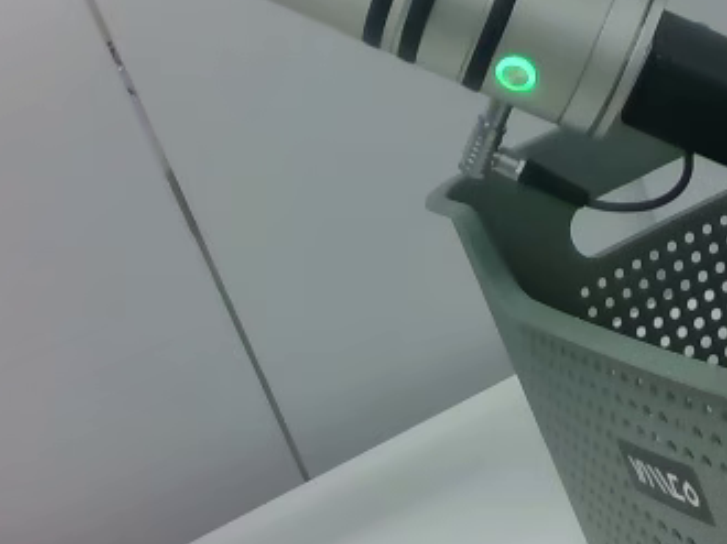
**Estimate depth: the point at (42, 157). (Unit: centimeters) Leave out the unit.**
83.8

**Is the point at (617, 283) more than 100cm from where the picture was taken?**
no

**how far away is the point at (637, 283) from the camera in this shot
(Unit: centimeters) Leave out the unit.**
61.7

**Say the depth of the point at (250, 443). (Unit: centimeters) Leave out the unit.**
90.7

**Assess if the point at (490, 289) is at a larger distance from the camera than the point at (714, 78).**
yes

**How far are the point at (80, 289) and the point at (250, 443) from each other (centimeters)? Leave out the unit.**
15.2

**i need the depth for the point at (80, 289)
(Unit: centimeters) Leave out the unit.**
86.1

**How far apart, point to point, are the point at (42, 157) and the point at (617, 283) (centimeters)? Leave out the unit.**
39.1

